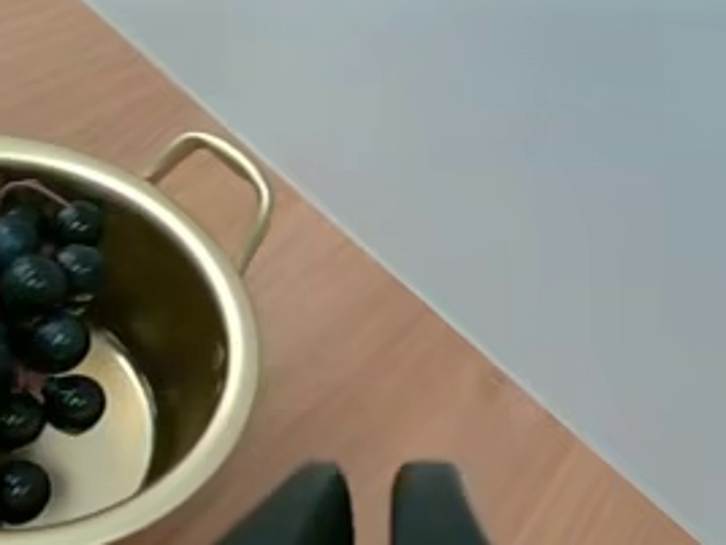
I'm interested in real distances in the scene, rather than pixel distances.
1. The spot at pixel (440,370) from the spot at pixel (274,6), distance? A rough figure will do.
187mm.
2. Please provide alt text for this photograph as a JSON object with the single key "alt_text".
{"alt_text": "A gold-coloured pot holding dark grapes on a brown wood-look surface, with two dark gripper fingers at the bottom edge."}
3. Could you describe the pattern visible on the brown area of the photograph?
The brown area bears a faint, streaked pattern resembling wood grain.
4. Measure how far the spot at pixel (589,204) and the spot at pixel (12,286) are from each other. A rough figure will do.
228mm.
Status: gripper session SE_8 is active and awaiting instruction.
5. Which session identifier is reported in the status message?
The reported session identifier is SE_8.
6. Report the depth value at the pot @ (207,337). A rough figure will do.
389mm.
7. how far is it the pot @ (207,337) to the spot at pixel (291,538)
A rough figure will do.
297mm.
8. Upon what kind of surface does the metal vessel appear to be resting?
A brown, wood-look surface
